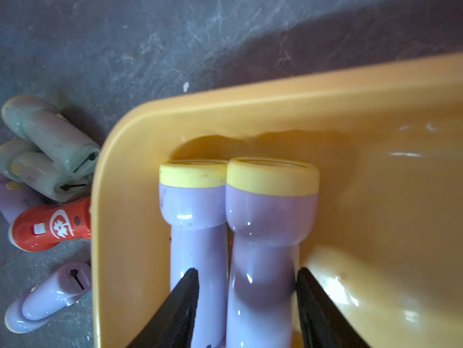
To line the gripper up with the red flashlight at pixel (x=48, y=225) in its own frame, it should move 19.6 centimeters to the left and 4.4 centimeters down.
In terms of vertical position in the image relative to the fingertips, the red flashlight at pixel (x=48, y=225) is further up.
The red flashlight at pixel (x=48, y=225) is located 21.9 centimeters from the end effector's fingertips.
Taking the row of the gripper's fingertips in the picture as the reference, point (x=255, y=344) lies below it.
